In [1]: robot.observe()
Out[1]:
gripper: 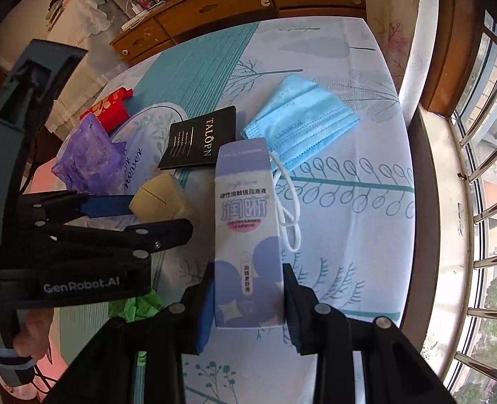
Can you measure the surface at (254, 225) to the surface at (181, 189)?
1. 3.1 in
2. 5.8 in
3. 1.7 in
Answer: 1.
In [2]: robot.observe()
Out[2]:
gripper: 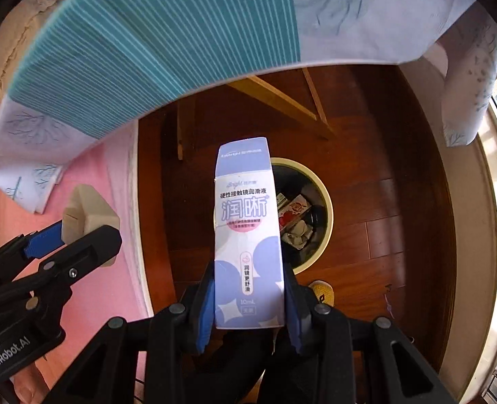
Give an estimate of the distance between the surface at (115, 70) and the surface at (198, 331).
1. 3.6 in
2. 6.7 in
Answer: 2.
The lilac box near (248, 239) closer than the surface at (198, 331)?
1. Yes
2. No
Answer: 2.
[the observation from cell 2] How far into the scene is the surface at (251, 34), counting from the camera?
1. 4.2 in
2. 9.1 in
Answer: 1.
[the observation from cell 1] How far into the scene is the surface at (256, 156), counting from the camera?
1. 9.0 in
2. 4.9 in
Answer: 2.
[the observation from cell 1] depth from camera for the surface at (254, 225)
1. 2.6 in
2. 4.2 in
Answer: 2.
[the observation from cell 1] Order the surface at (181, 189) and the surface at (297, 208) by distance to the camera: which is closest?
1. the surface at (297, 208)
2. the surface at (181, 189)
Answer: 1.
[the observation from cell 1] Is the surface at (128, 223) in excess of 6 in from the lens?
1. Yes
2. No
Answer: 1.
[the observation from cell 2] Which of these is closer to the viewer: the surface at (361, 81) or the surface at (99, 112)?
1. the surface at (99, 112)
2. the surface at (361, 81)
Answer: 1.
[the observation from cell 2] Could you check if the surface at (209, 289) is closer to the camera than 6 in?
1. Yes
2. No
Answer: 1.
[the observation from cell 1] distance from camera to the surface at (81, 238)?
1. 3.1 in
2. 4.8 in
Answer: 1.
